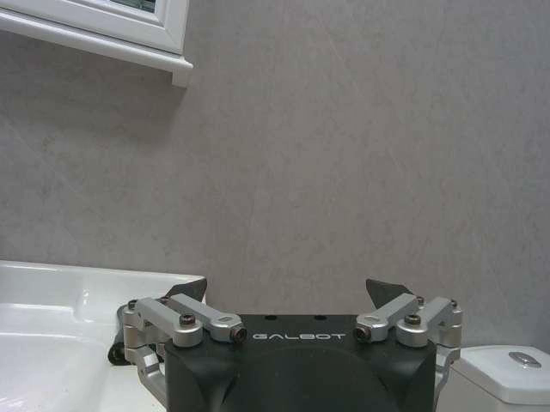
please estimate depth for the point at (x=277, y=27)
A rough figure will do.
0.66 meters.
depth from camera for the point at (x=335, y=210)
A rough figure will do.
0.75 meters.
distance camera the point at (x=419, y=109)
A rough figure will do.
0.78 meters.
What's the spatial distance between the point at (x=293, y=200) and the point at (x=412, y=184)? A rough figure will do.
0.30 meters.
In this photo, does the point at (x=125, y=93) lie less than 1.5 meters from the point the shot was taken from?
Yes.
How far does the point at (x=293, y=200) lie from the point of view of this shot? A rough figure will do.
0.72 meters.
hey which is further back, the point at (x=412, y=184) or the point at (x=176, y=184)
The point at (x=412, y=184).
